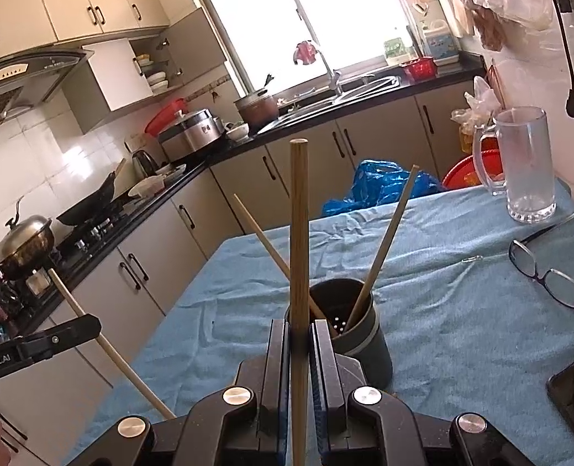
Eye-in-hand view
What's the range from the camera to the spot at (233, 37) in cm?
194.4 centimeters
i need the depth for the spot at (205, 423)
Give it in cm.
6.8 centimeters
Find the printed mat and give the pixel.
no printed mat visible
